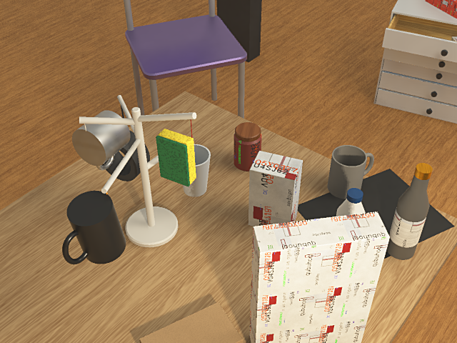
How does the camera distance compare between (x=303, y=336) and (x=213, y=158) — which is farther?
(x=213, y=158)

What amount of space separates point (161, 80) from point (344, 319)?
2.264 meters

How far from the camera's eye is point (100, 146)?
1077 mm

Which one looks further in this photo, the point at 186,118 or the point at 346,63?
the point at 346,63

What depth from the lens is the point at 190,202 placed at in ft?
4.365

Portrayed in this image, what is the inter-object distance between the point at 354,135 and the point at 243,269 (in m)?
1.642

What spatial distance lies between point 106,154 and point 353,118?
74.93 inches

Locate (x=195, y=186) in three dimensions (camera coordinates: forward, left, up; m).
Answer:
(1.208, 0.071, -0.033)

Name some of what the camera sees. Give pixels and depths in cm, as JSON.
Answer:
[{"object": "sponge", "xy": [176, 157], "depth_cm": 103.6}]

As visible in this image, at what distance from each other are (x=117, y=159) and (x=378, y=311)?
63.7 cm

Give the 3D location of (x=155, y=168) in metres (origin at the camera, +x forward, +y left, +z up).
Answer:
(1.423, 0.183, 0.008)

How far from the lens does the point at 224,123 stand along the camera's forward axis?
1562mm

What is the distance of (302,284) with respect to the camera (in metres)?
0.895

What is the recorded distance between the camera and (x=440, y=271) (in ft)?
6.798

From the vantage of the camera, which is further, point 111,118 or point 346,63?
point 346,63

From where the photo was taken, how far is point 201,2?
3.755 meters

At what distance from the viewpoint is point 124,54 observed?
3.251m

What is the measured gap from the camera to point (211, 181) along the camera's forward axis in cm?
138.4
